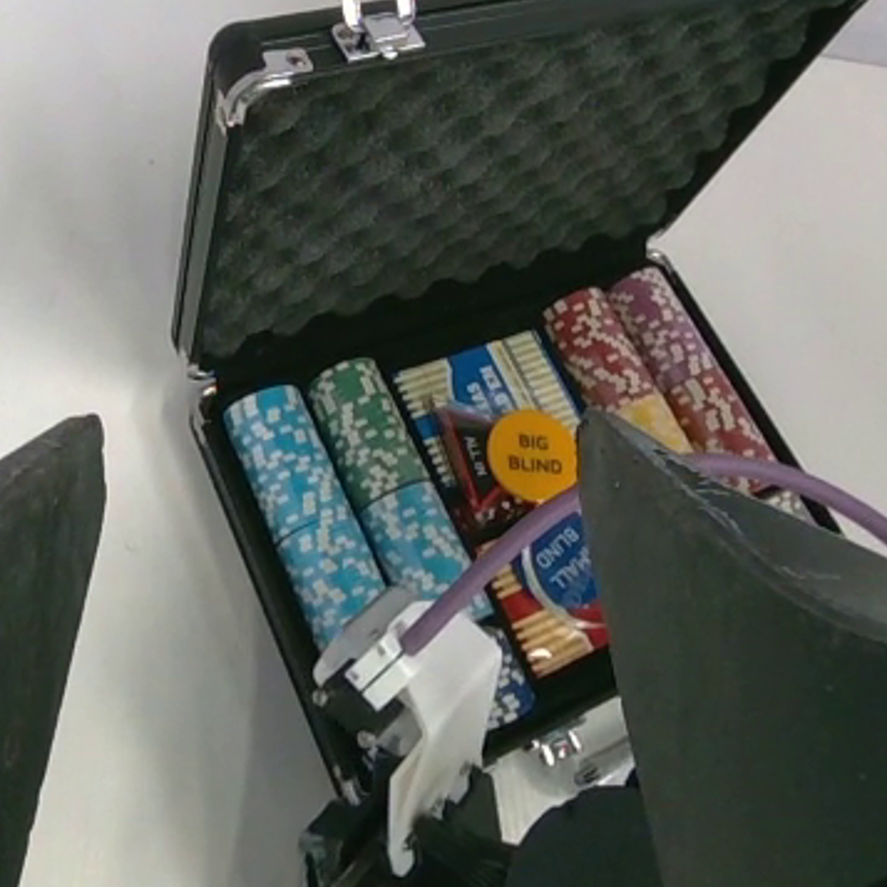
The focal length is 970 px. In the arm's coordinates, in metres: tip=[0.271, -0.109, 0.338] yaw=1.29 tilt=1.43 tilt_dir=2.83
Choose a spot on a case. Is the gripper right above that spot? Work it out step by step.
Case: at (433, 165)
Spot straight below the gripper: (179, 747)
Error right in the picture: about 0.075 m
Error up in the picture: about 0.207 m
Picture right, in the arm's axes = (cos(yaw), sin(yaw)) = (cos(1.29), sin(1.29)) = (0.277, 0.961)
Picture up, in the arm's axes = (-sin(yaw), cos(yaw)) = (-0.961, 0.277)
Move = error right * picture right + error up * picture up = 0.075 * (0.277, 0.961) + 0.207 * (-0.961, 0.277) = (-0.178, 0.129) m
Goal = tip + move = (0.271, -0.109) + (-0.178, 0.129) = (0.093, 0.020) m
Distance to move = sqrt((-0.178)^2 + 0.129^2) = 0.220 m
Lined up (within 0.02 m)? 0.220 >= 0.02, so no
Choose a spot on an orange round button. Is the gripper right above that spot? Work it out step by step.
Orange round button: at (527, 450)
Spot straight below the gripper: (179, 747)
Error right in the picture: about 0.157 m
Error up in the picture: about 0.136 m
Picture right, in the arm's axes = (cos(yaw), sin(yaw)) = (cos(1.29), sin(1.29)) = (0.277, 0.961)
Picture up, in the arm's axes = (-sin(yaw), cos(yaw)) = (-0.961, 0.277)
Move = error right * picture right + error up * picture up = 0.157 * (0.277, 0.961) + 0.136 * (-0.961, 0.277) = (-0.087, 0.189) m
Goal = tip + move = (0.271, -0.109) + (-0.087, 0.189) = (0.184, 0.080) m
Distance to move = sqrt((-0.087)^2 + 0.189^2) = 0.208 m
Lined up (within 0.02 m)? 0.208 >= 0.02, so no
